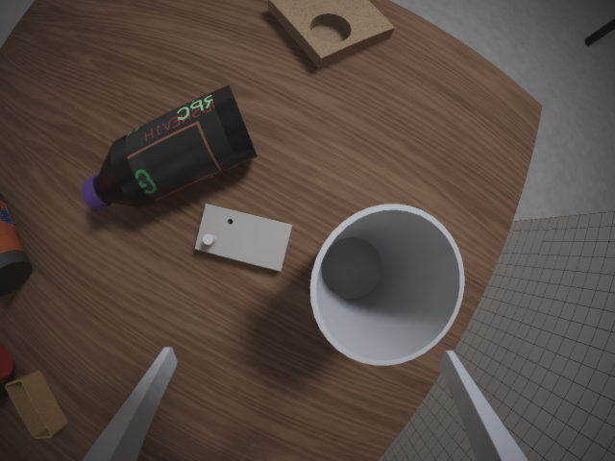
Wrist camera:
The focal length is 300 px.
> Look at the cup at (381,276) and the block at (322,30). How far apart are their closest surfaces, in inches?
6.2 in
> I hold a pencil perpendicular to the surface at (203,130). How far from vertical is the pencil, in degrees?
15°
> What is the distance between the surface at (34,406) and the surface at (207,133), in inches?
16.4 in
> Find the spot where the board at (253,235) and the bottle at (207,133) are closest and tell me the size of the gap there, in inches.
0.7 in
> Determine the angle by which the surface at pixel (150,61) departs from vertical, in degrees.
90°
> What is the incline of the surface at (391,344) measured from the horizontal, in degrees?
83°
